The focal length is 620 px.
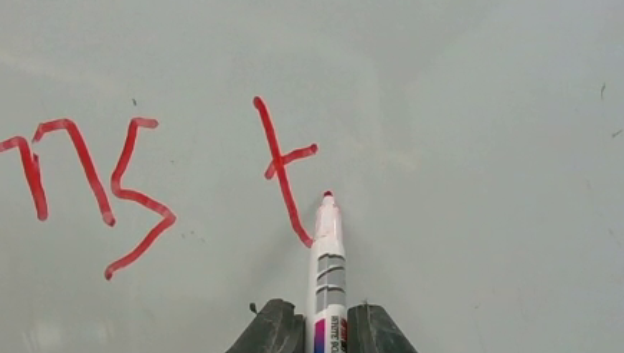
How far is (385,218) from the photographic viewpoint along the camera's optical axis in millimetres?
214

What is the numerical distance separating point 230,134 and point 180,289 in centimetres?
5.5

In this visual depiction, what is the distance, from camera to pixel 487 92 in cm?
21.0

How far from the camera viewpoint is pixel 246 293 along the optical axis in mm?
214

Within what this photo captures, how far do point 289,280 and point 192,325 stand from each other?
0.037m

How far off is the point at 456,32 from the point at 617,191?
3.05 inches

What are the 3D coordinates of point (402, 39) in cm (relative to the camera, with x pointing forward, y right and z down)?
(20.8, 3.0, -4.4)

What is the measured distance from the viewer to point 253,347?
0.106 metres

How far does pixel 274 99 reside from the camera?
20.9 cm

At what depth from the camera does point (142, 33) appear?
0.202 metres

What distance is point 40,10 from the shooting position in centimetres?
19.8

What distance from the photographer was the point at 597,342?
0.214 metres

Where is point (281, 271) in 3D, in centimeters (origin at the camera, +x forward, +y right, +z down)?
(21.4, -1.0, 3.3)

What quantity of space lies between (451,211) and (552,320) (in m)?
0.054

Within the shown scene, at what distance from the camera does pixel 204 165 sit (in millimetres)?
209

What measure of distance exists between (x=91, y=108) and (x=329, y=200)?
81 mm

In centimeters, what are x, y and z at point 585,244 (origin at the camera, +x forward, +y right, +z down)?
(21.1, 9.5, 2.4)

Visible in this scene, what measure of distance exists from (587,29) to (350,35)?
0.078 metres
